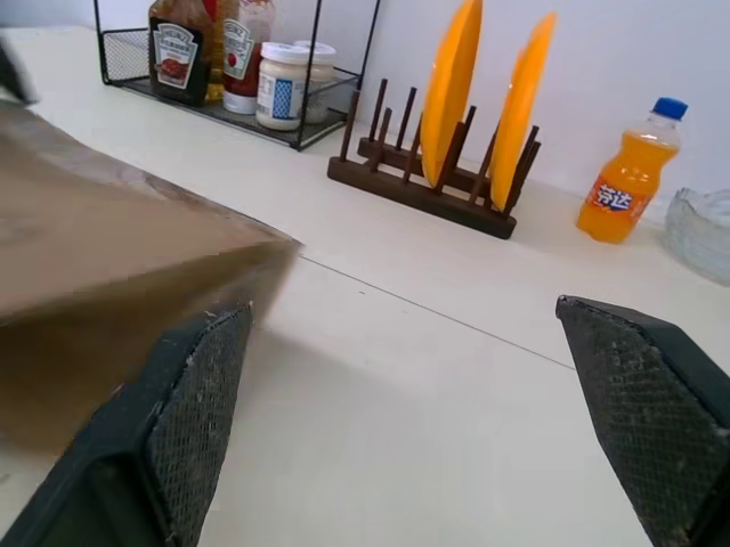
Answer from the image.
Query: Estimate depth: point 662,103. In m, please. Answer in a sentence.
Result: The distance from the camera to point 662,103 is 0.478 m.
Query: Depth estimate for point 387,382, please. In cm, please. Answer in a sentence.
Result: Point 387,382 has a depth from the camera of 27.4 cm.
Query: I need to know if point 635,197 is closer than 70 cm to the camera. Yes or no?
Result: Yes.
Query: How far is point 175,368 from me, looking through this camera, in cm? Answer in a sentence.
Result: The range from the camera to point 175,368 is 6.8 cm.
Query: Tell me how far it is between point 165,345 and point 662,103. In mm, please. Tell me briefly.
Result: Straight-line distance, point 165,345 to point 662,103: 574 mm.
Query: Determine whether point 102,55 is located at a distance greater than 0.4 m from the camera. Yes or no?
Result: Yes.
